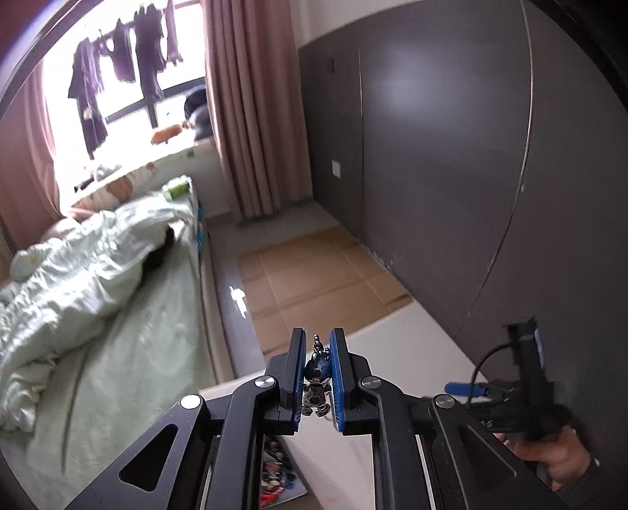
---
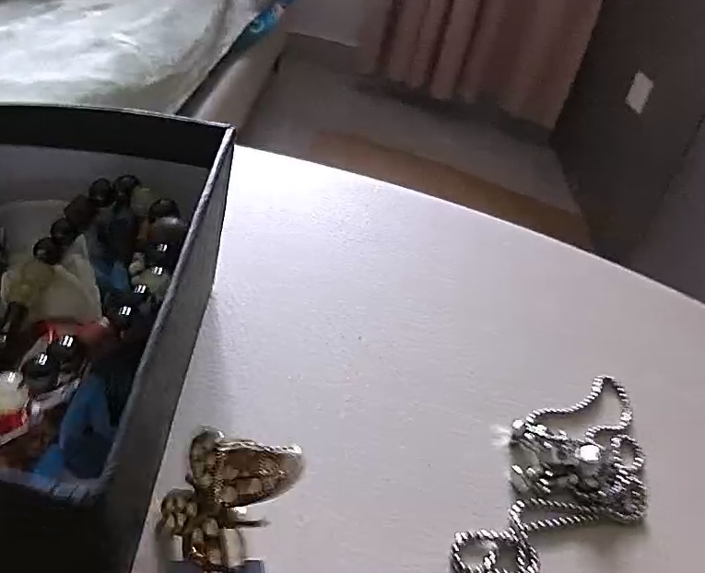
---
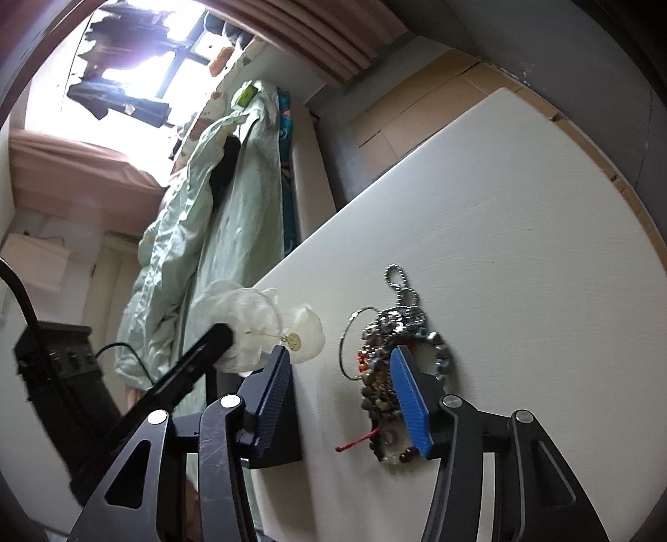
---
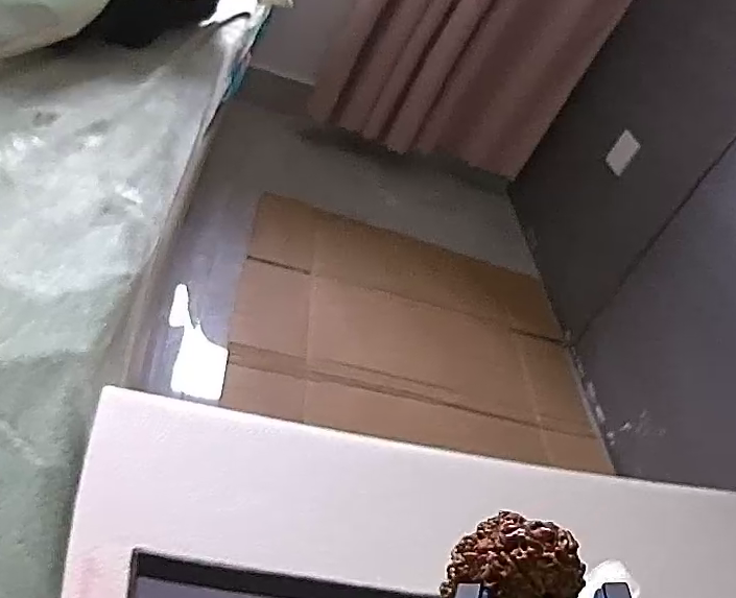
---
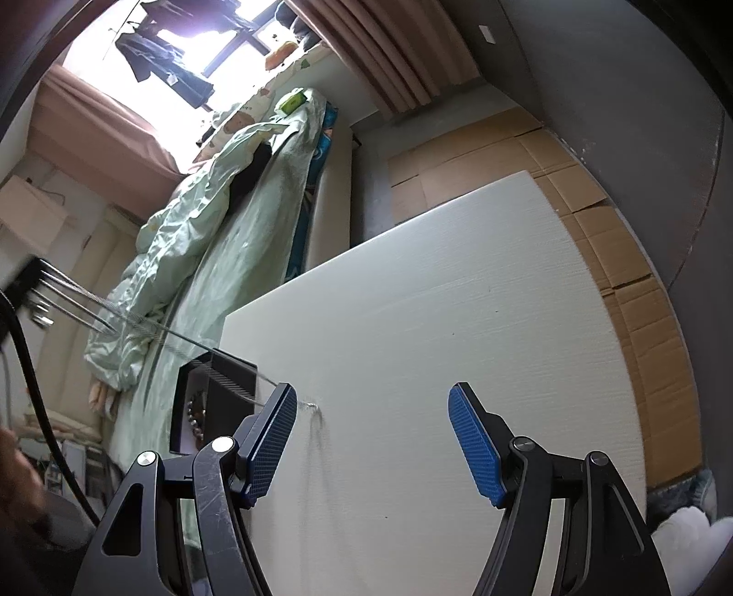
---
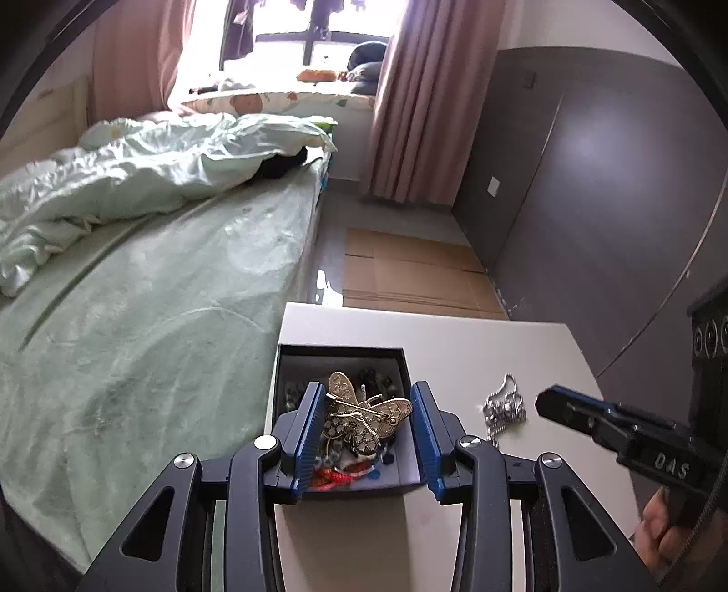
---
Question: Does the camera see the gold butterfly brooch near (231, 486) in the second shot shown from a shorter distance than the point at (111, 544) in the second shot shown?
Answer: no

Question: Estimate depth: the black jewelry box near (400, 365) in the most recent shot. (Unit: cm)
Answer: 21.8

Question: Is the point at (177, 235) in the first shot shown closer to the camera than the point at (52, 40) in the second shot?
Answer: no

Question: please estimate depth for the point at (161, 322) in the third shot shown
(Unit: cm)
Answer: 77.5

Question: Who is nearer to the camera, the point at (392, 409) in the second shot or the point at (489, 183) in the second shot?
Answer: point at (392, 409) in the second shot

